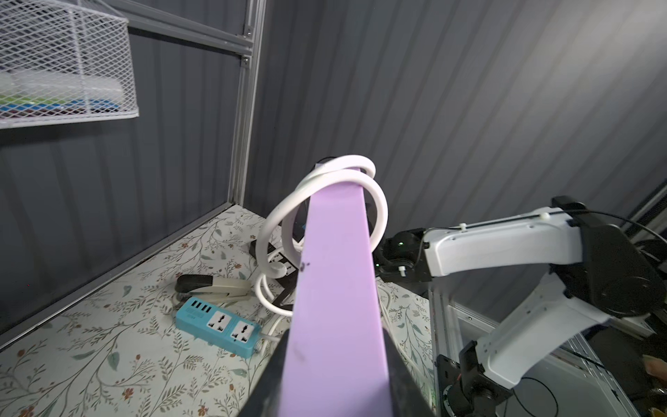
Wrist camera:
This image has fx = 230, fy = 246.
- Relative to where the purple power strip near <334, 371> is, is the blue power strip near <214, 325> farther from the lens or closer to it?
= farther
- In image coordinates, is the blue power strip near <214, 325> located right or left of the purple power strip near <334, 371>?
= left
